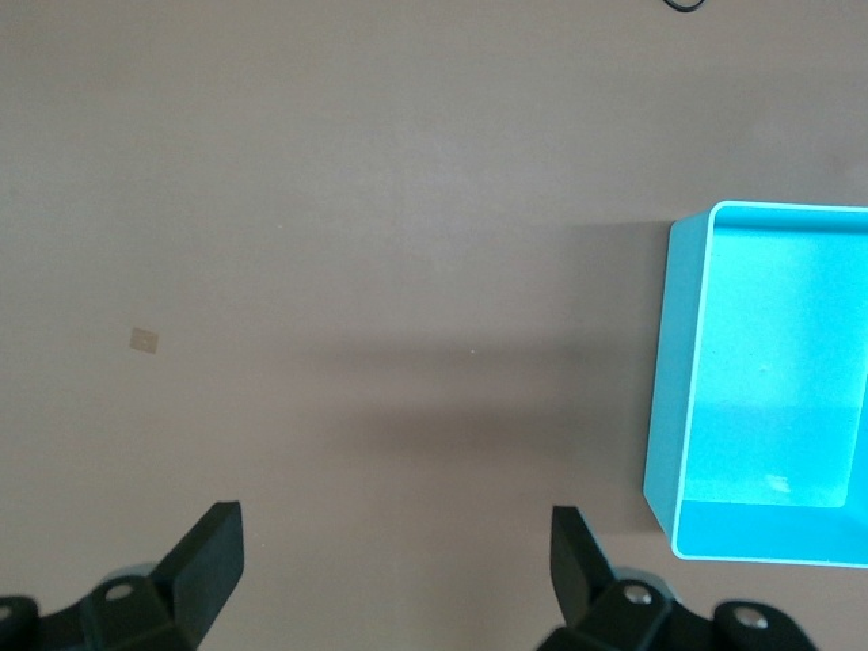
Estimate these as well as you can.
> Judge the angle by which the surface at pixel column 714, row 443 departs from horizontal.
1 deg.
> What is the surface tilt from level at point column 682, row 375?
86 deg.
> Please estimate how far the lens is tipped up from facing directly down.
8 deg.
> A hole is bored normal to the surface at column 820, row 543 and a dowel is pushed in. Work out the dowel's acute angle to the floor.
1 deg.
